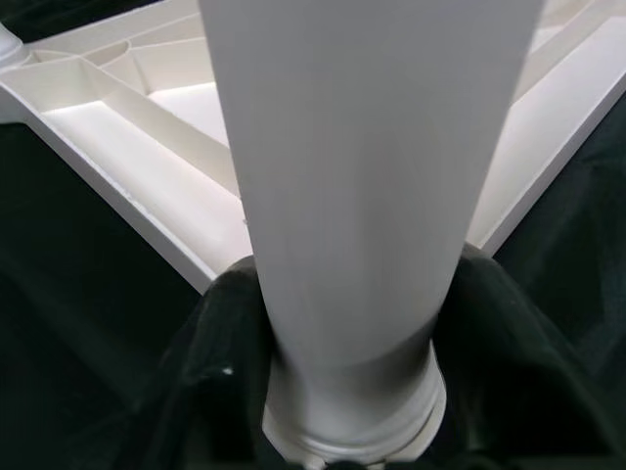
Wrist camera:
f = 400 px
- point 79,119 distance to camera: 263 millimeters.
- point 196,173 or point 326,427 farther away: Point 196,173.
- depth to point 590,190: 211 millimeters.
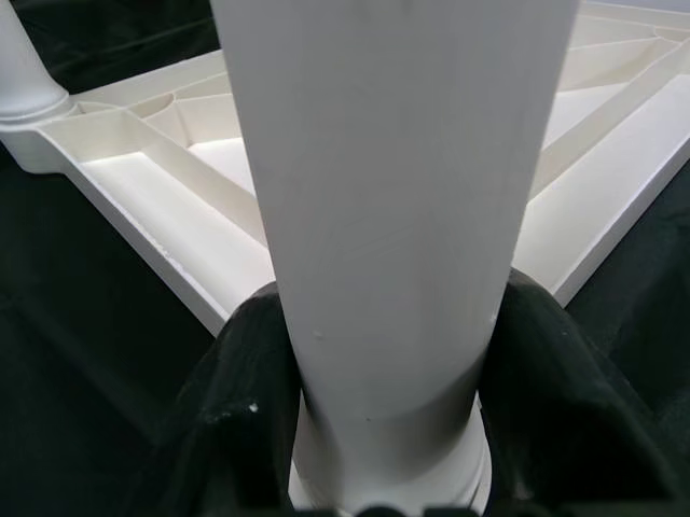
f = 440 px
- point 229,233 distance to camera: 214 millimeters.
- point 484,179 or point 410,455 farther away: Point 410,455.
- depth to point 280,350: 63 millimeters.
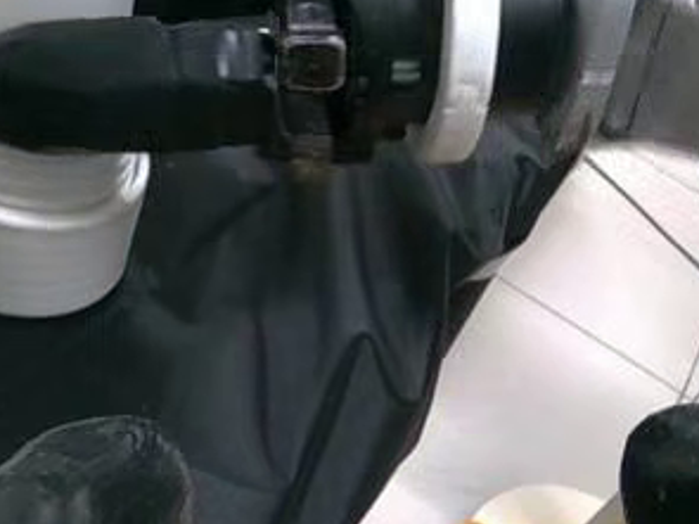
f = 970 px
- point 323,465 distance to camera: 275 millimeters.
- point 681,508 or point 328,285 farther away: Point 328,285.
- depth to point 186,79: 203 millimeters.
